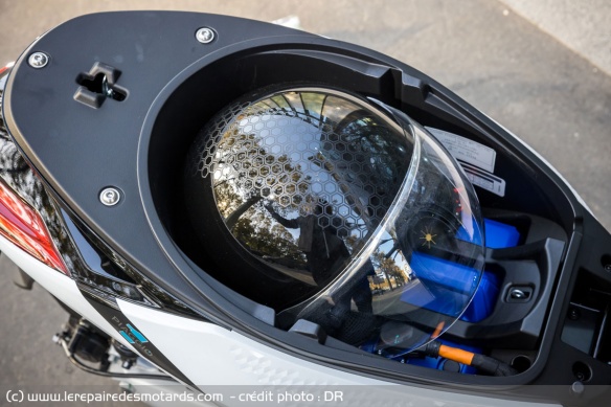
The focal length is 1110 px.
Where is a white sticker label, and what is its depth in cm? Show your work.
Position in the image: (467, 150)
Edges: (426, 128), (494, 163)
Size in the image = sqrt((494 - 426)^2 + (163 - 128)^2) = 76 px
Physical size: about 8.3 cm
Depth = focal length * physical size / size in the image = 1110 * 8.3 / 76 = 121.2 cm
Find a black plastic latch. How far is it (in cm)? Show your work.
Position in the image: (99, 86)
Edges: (74, 93), (120, 74)
Size in the image = sqrt((120 - 74)^2 + (93 - 74)^2) = 50 px
Physical size: about 5.1 cm
Depth = focal length * physical size / size in the image = 1110 * 5.1 / 50 = 113.2 cm
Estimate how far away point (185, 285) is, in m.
1.046
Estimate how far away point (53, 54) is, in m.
1.152
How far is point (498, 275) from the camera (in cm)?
119.4
